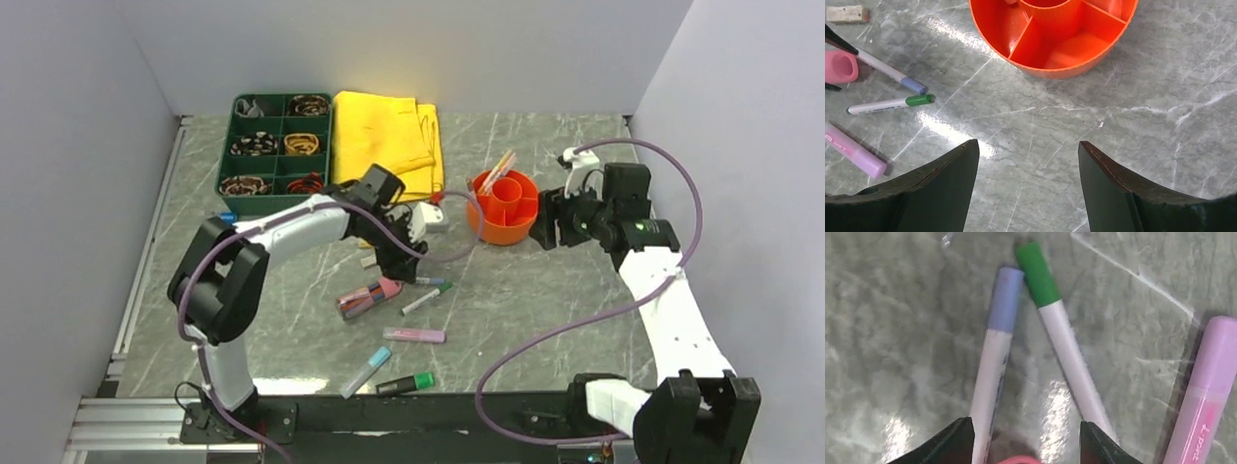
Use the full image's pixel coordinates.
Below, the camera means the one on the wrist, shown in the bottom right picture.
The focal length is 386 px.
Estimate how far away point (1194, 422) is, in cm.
21.1
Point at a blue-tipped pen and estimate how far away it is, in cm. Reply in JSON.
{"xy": [996, 366], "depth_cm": 19.2}
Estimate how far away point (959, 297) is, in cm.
18.9
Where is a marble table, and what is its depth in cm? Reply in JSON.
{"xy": [846, 292], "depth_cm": 17.8}
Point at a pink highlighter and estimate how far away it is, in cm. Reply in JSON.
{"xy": [1207, 400], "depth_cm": 20.9}
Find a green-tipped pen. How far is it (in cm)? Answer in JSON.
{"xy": [1061, 347], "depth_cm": 19.7}
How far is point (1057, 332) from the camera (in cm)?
19.5
